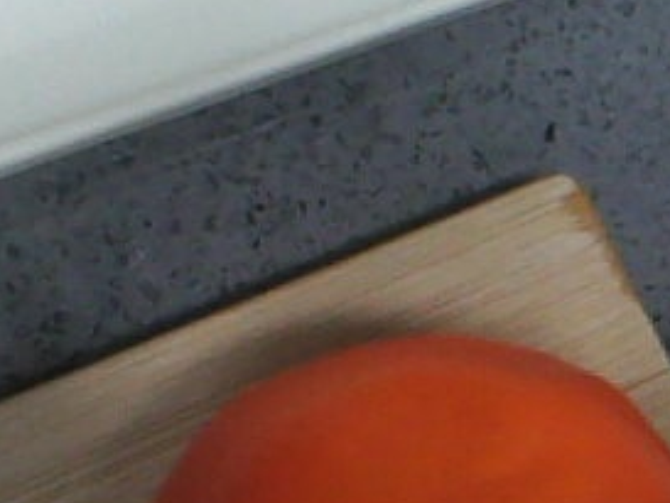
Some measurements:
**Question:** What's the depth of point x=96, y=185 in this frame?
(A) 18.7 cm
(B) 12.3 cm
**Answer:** A

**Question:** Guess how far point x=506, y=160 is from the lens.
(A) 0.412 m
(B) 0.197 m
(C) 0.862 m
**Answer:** B

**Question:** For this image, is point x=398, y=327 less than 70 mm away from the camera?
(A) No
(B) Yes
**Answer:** A

